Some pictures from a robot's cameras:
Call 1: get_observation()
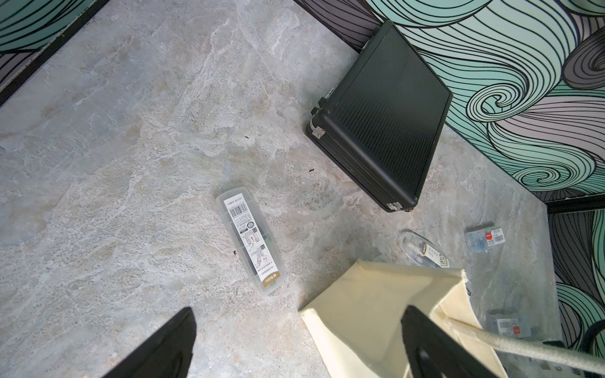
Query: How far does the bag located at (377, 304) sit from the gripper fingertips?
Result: 0.173m
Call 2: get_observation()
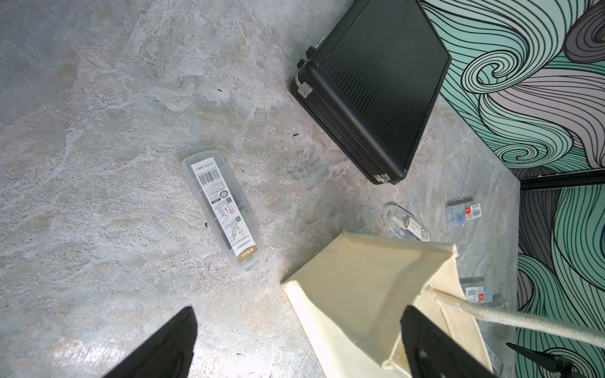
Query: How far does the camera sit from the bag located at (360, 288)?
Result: 0.211m
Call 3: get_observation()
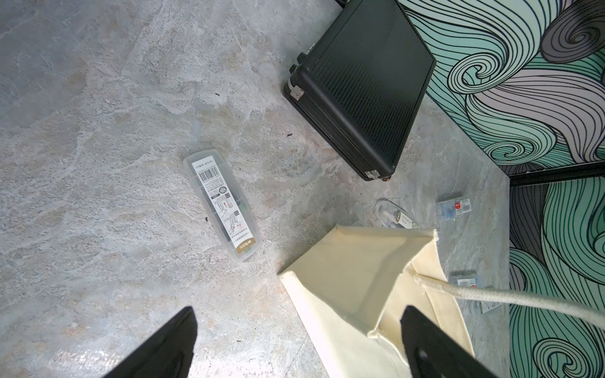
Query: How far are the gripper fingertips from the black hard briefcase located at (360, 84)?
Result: 0.323m
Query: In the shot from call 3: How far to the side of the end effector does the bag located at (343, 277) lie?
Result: right 0.048m
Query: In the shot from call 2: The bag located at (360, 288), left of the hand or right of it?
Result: right
